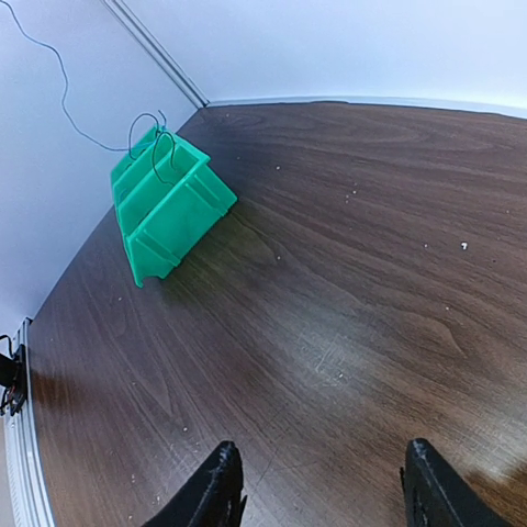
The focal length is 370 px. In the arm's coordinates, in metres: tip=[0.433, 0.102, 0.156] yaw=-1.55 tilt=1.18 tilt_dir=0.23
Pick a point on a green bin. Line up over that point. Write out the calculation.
Green bin: pixel (169, 205)
Spot straight below the gripper: (433, 488)
Gap right in the picture ≈ -0.234 m
Gap up in the picture ≈ 0.306 m
Picture right, in the arm's axes = (cos(yaw), sin(yaw)) = (cos(-1.55), sin(-1.55)) = (0.021, -1.000)
Picture up, in the arm's axes = (-sin(yaw), cos(yaw)) = (1.000, 0.021)
Move = gap right × picture right + gap up × picture up = -0.234 × (0.021, -1.000) + 0.306 × (1.000, 0.021) = (0.301, 0.240) m
Goal = tip + move = (0.433, 0.102) + (0.301, 0.240) = (0.734, 0.342) m
Length of the move = √(0.301² + 0.240²) = 0.385 m
Lined up before the move (within 0.02 m)? 0.385 ≥ 0.02, so no
